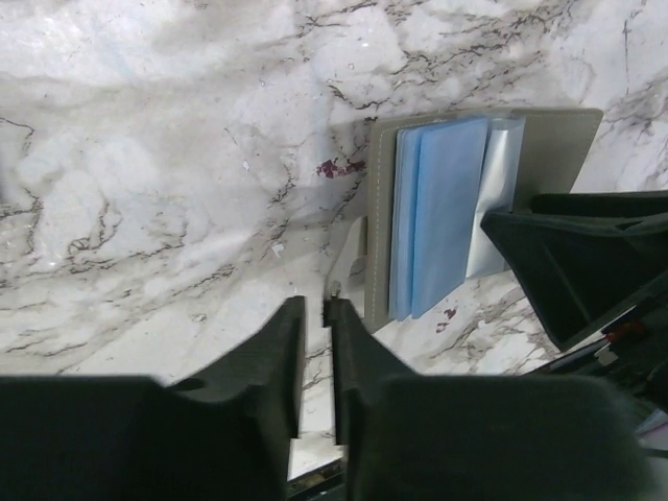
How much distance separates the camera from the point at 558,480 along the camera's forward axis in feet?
0.096

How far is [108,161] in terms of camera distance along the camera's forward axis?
0.530ft

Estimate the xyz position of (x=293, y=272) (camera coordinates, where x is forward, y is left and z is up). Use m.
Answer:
(0.215, 0.023, -0.009)

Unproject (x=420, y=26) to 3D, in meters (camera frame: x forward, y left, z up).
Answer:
(0.187, -0.038, 0.105)

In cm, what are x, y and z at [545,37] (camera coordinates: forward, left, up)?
(21.4, -11.0, 11.6)

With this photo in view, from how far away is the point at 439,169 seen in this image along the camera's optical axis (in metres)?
0.187

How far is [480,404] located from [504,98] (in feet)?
0.742

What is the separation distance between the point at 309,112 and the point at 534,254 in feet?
0.435

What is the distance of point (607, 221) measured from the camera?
17.5cm

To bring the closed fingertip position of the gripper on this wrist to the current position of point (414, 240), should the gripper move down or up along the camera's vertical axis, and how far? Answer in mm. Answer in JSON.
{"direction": "up", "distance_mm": 26}

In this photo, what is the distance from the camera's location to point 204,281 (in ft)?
0.650

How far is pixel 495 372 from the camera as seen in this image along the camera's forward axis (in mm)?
322

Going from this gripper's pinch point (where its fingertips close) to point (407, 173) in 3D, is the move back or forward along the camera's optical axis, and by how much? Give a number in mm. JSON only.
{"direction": "forward", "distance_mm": 28}

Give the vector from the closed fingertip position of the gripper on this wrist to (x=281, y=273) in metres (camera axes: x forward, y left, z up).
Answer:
(0.063, 0.022, 0.009)

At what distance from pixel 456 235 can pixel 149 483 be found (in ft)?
0.657

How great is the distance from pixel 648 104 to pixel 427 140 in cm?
19.5

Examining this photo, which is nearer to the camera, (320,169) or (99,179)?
(99,179)

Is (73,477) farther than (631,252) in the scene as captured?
No

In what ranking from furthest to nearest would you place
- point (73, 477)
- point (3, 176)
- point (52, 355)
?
1. point (52, 355)
2. point (3, 176)
3. point (73, 477)

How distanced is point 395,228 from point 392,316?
0.048m

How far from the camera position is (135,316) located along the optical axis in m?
0.192

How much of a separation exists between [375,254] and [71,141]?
131 mm

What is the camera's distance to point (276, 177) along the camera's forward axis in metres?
0.190

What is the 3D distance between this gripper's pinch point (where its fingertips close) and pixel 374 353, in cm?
6.0

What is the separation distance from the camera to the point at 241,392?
63 millimetres

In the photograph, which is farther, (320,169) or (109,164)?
(320,169)

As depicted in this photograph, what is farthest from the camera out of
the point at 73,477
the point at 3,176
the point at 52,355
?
the point at 52,355
